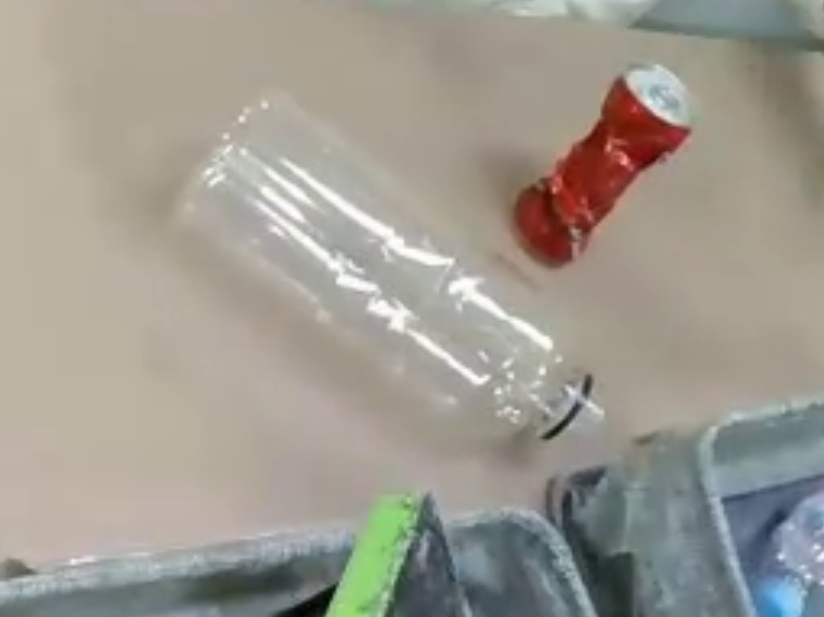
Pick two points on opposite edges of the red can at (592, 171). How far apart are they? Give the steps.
Real size ≈ 13.0 cm
Opposite edges: (525, 243), (677, 81)
Size in pixels = √((677 − 525)² + (243 − 81)²) = 222 px
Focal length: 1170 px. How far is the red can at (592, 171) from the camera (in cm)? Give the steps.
Distance from the camera = focal length × real size ÷ size in pixels = 1170 × 13.0 ÷ 222 = 68.5 cm
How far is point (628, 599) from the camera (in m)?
0.531
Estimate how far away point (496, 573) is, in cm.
51.3
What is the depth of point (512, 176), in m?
0.723
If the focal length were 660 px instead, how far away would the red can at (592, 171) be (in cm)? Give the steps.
Distance from the camera = focal length × real size ÷ size in pixels = 660 × 13.0 ÷ 222 = 38.6 cm
